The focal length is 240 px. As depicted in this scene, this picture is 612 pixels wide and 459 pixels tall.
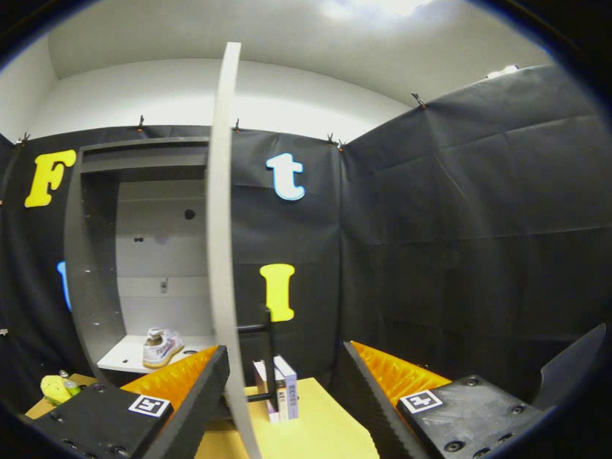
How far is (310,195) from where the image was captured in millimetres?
1076

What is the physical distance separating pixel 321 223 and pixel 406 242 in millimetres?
399

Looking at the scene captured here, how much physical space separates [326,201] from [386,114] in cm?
97.5

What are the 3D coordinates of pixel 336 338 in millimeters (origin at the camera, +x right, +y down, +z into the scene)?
(155, 595, 1047)

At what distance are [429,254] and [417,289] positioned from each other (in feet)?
0.481

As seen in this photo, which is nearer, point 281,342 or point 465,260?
point 465,260

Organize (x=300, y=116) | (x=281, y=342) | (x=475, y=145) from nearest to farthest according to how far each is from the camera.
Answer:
(x=475, y=145) < (x=281, y=342) < (x=300, y=116)

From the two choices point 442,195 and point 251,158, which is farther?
point 251,158

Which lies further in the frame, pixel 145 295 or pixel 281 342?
pixel 281 342

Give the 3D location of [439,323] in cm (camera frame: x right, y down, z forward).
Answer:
(44.5, 34.2, 65.2)

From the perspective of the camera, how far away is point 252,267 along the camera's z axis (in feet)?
3.073

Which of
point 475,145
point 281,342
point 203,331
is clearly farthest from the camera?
point 281,342

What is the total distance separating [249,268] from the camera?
930mm

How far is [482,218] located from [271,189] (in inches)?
31.69

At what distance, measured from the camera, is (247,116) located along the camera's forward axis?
41.30 inches

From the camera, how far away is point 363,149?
3.368 feet

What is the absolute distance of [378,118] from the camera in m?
1.400

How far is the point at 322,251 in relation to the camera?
3.480ft

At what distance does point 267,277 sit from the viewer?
0.955 metres

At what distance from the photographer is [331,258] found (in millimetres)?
1074

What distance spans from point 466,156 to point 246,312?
3.372 feet

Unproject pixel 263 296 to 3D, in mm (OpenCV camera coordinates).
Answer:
(-172, 312, 940)

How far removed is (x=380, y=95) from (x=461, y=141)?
1.223 metres
